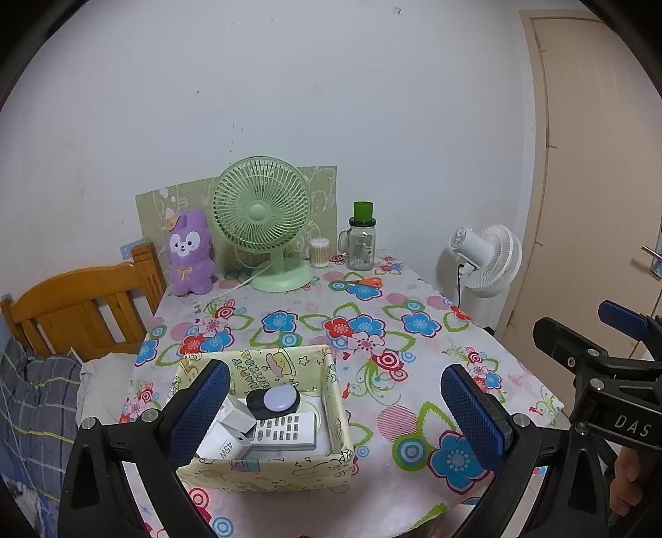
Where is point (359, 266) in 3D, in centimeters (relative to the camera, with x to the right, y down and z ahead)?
(7.2, -6.3, 70.6)

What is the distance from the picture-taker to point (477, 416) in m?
0.074

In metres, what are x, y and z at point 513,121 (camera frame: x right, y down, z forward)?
(0.820, -0.767, 0.748)

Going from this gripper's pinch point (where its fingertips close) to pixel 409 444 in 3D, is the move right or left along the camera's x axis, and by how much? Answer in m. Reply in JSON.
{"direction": "right", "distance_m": 0.099}

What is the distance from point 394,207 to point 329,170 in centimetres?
25.9

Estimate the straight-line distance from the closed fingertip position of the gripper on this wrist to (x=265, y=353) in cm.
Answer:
19.5

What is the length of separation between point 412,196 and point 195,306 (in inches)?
29.70

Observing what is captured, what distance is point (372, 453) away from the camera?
10.60 inches

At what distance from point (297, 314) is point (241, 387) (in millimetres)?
239

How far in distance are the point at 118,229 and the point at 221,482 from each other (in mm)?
727

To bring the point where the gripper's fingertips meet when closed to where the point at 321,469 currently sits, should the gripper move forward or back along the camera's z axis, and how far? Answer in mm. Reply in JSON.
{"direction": "forward", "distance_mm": 56}

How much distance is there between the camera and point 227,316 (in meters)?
0.528

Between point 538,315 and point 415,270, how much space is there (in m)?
0.814

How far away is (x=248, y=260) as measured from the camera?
73.1 centimetres

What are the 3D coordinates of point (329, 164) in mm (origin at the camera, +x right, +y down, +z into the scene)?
(-12, -362, 675)

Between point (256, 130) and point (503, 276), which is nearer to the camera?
point (256, 130)

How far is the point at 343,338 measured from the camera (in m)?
0.466

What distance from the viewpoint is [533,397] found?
0.300 meters

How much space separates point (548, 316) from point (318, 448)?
133.9cm

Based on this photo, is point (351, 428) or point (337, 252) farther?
point (337, 252)

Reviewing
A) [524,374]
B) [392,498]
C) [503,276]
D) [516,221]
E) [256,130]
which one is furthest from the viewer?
[516,221]

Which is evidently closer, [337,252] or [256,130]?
[256,130]

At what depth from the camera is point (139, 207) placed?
0.538m

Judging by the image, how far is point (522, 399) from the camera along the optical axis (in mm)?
304

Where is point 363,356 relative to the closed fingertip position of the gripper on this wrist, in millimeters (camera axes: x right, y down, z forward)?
(53, 80, 295)

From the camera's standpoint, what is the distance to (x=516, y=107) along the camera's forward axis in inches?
28.07

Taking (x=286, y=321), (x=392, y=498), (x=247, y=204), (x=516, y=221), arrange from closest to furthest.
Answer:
(x=392, y=498), (x=247, y=204), (x=286, y=321), (x=516, y=221)
